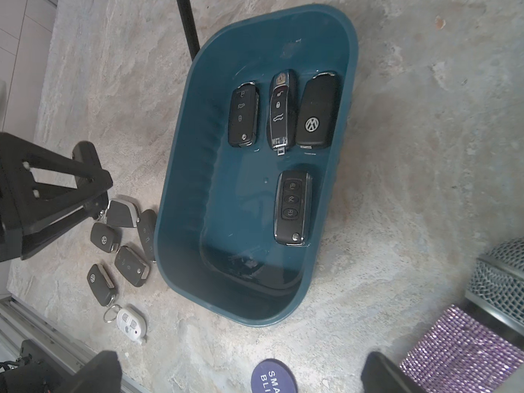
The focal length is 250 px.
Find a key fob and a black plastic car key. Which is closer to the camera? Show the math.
Key fob: at (320, 98), depth ≈ 23.9 cm
Black plastic car key: at (245, 96), depth ≈ 28.4 cm
Depths: 23.9 < 28.4
Closer: key fob
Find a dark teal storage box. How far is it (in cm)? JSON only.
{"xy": [223, 261], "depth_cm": 29.5}
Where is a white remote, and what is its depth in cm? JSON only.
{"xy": [130, 322], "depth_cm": 35.9}
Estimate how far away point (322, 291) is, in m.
0.24
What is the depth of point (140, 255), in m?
0.38
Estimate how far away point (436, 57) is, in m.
0.21
